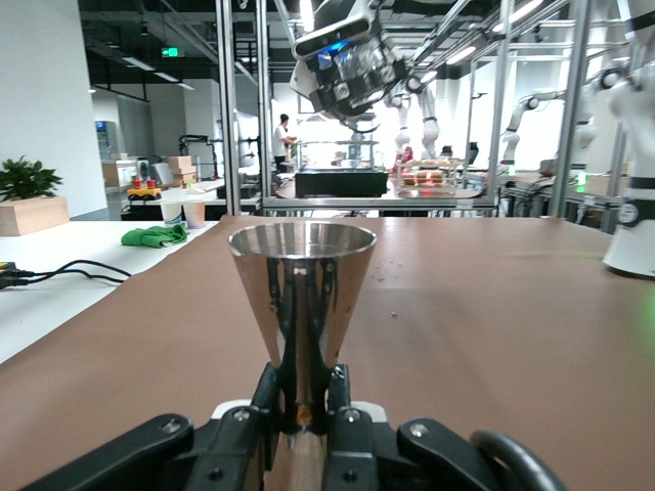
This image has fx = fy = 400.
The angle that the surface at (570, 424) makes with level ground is 0 deg.
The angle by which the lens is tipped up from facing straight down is 77 deg.
